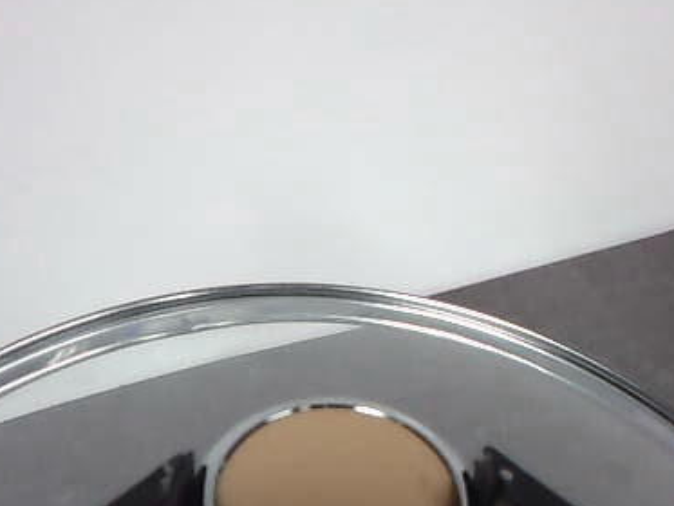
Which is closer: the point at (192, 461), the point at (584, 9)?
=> the point at (192, 461)
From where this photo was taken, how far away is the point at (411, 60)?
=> roughly 0.74 m
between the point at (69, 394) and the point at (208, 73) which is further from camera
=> the point at (69, 394)
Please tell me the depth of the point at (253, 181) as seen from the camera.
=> roughly 0.77 m
